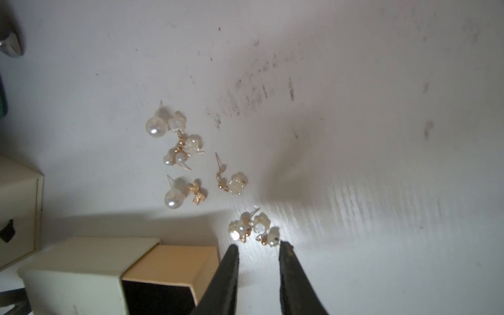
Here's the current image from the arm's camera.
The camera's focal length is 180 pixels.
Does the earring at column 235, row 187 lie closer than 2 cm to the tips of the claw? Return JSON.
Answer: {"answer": false}
